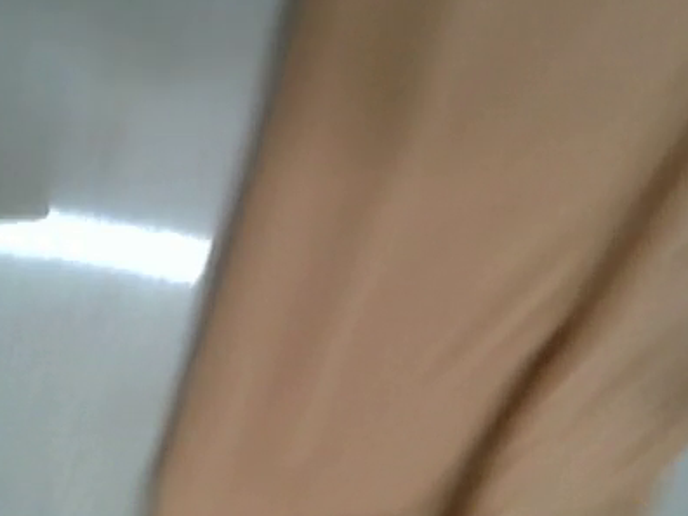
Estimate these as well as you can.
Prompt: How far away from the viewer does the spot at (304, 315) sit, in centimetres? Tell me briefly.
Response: Relative to the camera, the spot at (304, 315) sits at a depth of 15.6 centimetres.

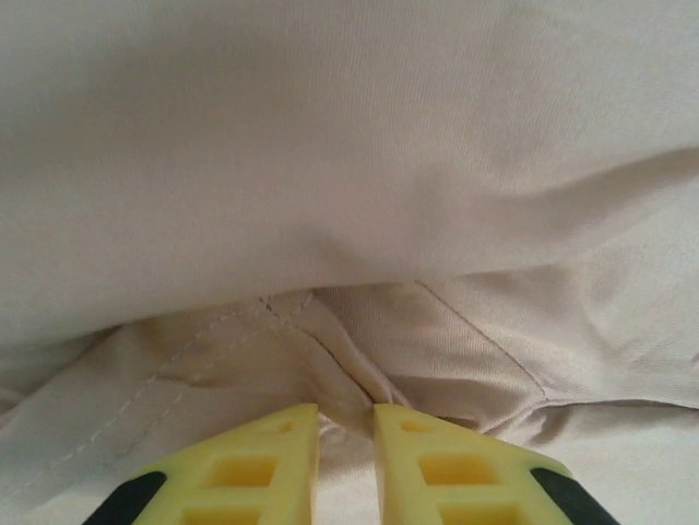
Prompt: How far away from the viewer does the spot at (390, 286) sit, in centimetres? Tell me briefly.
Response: Relative to the camera, the spot at (390, 286) sits at a depth of 9.6 centimetres.

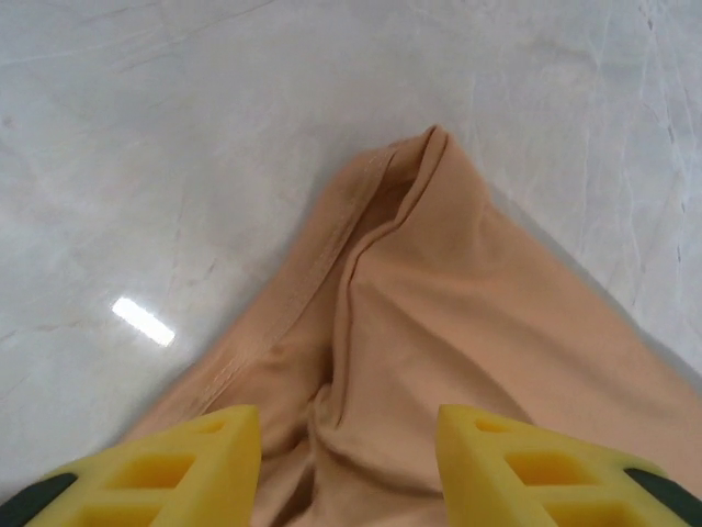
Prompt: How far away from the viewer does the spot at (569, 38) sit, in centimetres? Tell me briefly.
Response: Relative to the camera, the spot at (569, 38) sits at a depth of 12.1 centimetres.

